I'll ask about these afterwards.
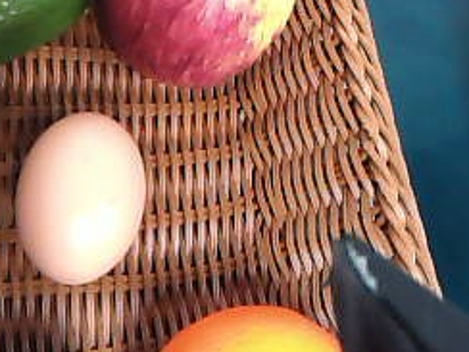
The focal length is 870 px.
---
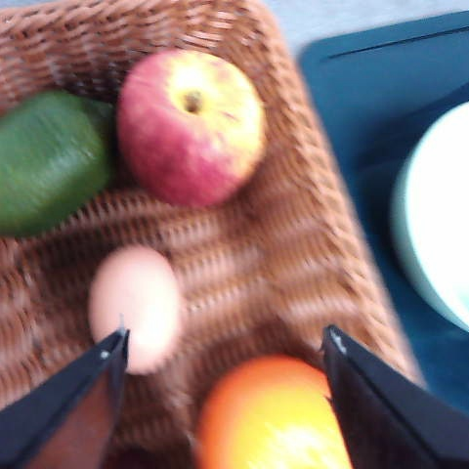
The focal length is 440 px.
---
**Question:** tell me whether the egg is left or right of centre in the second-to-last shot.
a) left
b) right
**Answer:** a)

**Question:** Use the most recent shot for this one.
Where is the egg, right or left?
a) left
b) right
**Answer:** a)

